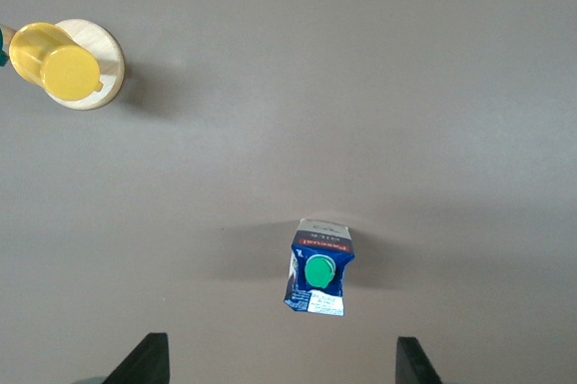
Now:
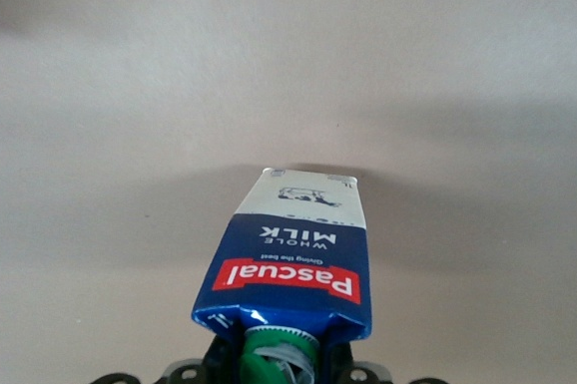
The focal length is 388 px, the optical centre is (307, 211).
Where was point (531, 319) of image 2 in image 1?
[464, 310]
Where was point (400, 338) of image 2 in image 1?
[379, 320]
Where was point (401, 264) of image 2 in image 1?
[381, 268]
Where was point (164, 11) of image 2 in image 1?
[251, 111]
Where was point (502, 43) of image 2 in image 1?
[438, 139]
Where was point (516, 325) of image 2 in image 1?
[455, 314]
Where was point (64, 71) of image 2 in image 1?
[188, 139]
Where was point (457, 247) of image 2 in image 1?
[415, 258]
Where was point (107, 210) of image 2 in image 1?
[198, 223]
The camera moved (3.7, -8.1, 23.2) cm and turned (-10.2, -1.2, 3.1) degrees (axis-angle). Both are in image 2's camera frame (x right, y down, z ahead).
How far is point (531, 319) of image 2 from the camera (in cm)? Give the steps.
Same point in image 1: (464, 310)
Lens distortion: small
Without the rotation = (464, 310) rotated by (10.2, 1.2, -3.1) degrees = (472, 231)
Parallax in y = 231 − 319 = -88 px
Pixels from centre = 231 − 211 = 20 px
Depth = (focal length × move down − pixels from centre × move ahead) ÷ parallax = (388 × (-8.1) − 20 × 23.2) ÷ (-88) = (-3142.8 − 464) ÷ (-88) = -3606.8 ÷ (-88) = 41.0 cm
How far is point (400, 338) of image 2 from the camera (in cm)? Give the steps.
Same point in image 1: (379, 320)
Lens distortion: small
Without the rotation = (379, 320) rotated by (10.2, 1.2, -3.1) degrees = (389, 245)
Parallax in y = 245 − 338 = -93 px
Pixels from centre = 245 − 211 = 34 px
Depth = (focal length × move down − pixels from centre × move ahead) ÷ parallax = (388 × (-8.1) − 34 × 23.2) ÷ (-93) = (-3142.8 − 788.8) ÷ (-93) = -3931.6 ÷ (-93) = 42.3 cm
